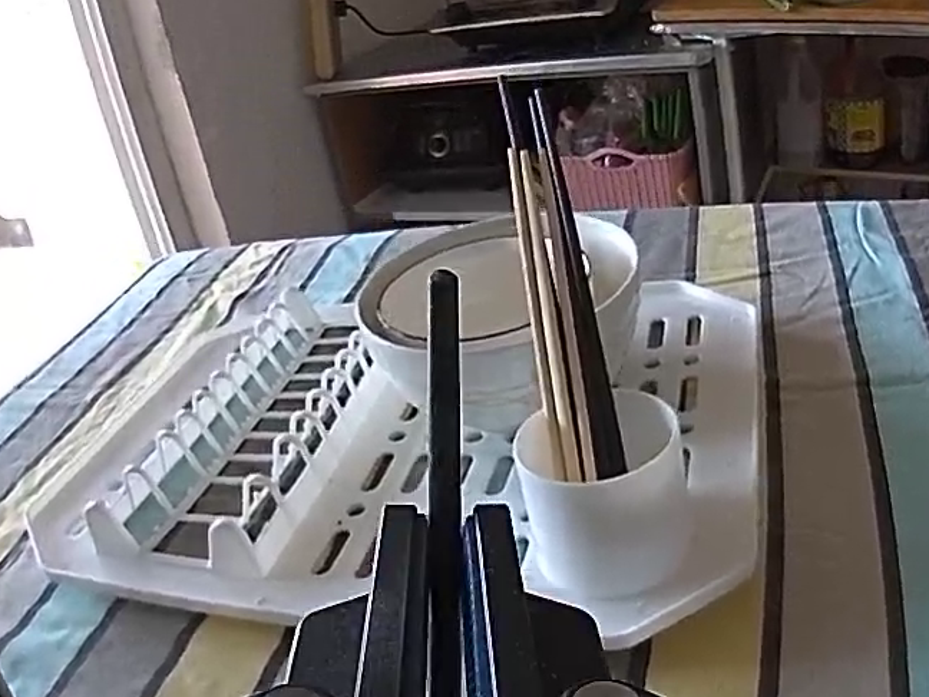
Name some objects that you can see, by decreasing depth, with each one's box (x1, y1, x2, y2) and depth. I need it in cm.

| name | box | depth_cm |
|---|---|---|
| pink plastic basket | [562, 145, 702, 209] | 138.2 |
| white plastic dish rack | [27, 281, 761, 650] | 46.9 |
| white bowl | [356, 214, 639, 436] | 41.7 |
| white cup | [513, 390, 692, 602] | 32.6 |

